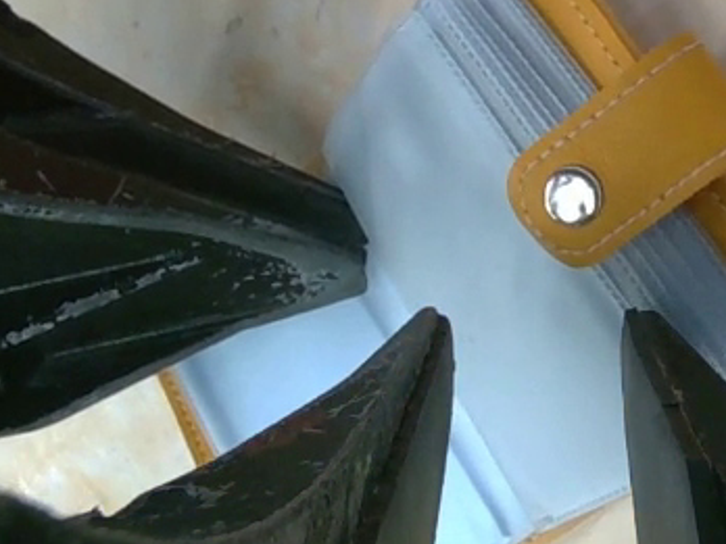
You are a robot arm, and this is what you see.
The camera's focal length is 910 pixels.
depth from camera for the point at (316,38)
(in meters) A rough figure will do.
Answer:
0.21 m
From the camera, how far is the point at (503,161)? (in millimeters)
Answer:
164 mm
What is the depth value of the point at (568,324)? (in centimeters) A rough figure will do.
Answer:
16 cm
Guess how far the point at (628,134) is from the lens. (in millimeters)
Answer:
133 mm
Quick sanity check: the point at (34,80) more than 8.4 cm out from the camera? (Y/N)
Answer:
Y
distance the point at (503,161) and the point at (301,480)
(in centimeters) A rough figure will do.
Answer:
9 cm
